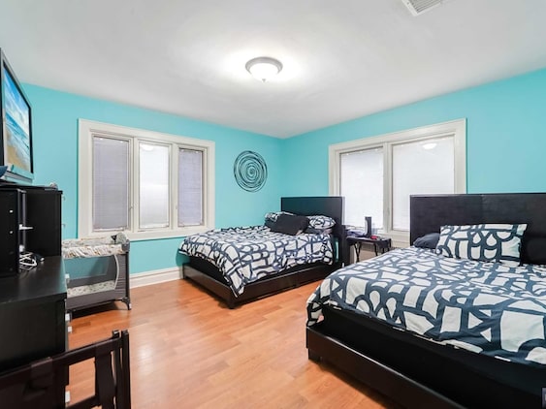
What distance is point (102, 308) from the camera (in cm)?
287

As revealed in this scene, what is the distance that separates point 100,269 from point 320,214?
323 centimetres

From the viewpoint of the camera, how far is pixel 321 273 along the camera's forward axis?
380 cm

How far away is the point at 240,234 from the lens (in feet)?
13.0

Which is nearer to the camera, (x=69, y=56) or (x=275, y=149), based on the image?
(x=69, y=56)

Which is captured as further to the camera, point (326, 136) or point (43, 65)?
point (326, 136)

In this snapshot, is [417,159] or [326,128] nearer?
[417,159]

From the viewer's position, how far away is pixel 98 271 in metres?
3.21

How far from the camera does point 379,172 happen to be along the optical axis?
3.83m

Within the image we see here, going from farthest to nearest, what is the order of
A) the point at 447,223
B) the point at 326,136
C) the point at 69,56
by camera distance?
the point at 326,136 → the point at 447,223 → the point at 69,56

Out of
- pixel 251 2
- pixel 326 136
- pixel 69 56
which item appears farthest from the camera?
pixel 326 136

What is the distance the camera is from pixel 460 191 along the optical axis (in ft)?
9.66

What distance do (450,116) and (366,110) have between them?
1044mm

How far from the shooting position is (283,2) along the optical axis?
1.65m

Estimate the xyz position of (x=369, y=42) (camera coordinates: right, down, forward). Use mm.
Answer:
(787, -1312, 2054)

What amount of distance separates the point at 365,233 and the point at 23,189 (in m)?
3.65

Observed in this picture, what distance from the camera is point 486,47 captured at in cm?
211

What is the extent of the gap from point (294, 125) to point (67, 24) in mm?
3106

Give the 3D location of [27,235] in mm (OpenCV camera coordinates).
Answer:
(-1488, 192, 1584)

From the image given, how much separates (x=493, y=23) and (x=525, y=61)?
2.86ft

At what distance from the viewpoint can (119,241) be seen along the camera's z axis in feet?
9.77

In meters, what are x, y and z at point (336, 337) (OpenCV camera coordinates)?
(0.46, 0.96, 1.83)

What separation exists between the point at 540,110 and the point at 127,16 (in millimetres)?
3699
